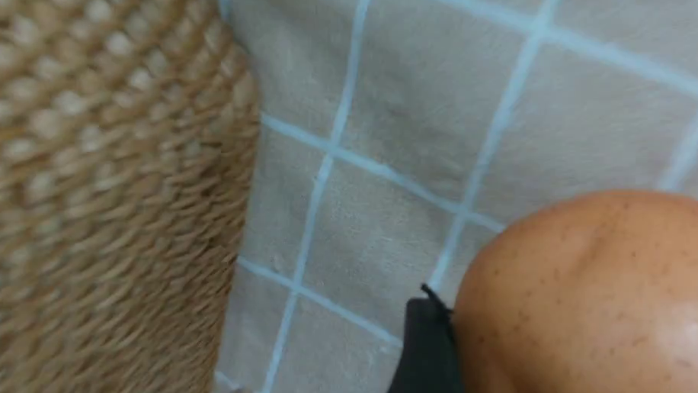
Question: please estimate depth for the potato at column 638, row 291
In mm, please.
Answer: About 96 millimetres.

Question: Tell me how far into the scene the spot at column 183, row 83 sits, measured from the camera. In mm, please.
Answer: About 146 millimetres.

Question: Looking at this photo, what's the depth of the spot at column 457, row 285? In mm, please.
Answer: About 173 millimetres.

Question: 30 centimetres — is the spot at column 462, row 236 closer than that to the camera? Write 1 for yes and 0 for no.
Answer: 1

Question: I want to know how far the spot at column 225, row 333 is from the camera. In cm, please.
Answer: About 21.1 centimetres.

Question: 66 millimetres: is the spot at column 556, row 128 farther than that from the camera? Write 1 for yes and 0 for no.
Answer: 1

